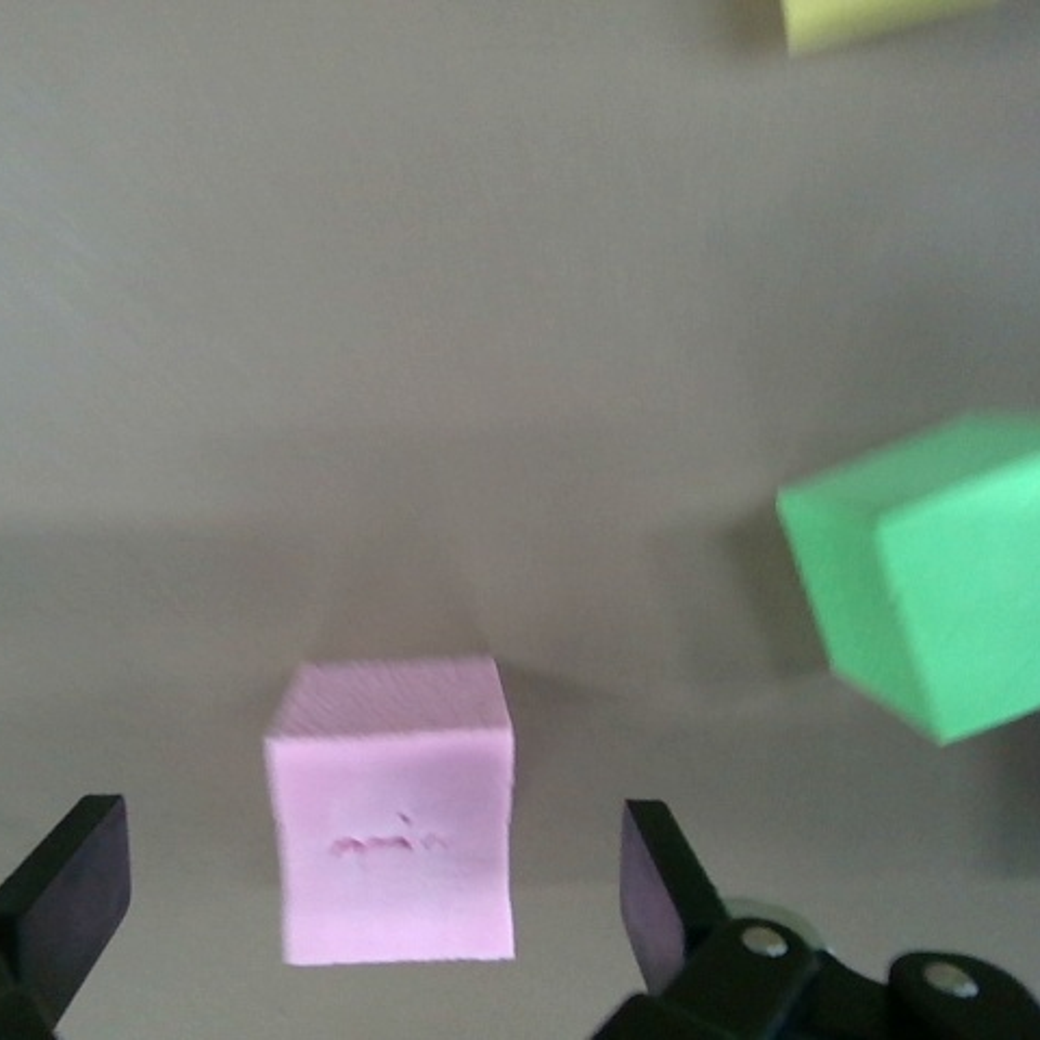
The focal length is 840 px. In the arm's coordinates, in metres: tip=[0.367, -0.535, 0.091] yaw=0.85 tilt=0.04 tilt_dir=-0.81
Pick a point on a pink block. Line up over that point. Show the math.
Pink block: at (388, 752)
Spot straight below the gripper: (385, 762)
Gap right in the picture ≈ 0.000 m
Gap up in the picture ≈ 0.003 m
Picture right, in the arm's axes = (cos(yaw), sin(yaw)) = (cos(0.85), sin(0.85)) = (0.660, 0.751)
Picture up, in the arm's axes = (-sin(yaw), cos(yaw)) = (-0.751, 0.660)
Move = gap right · picture right + gap up · picture up = 0.000 · (0.660, 0.751) + 0.003 · (-0.751, 0.660) = (-0.002, 0.002) m
Target = tip + move = (0.367, -0.535) + (-0.002, 0.002) = (0.365, -0.533) m
Length of the move = √((-0.002)² + 0.002²) = 0.003 m
Lined up before moving (within 0.02 m)? 0.003 < 0.02, so yes
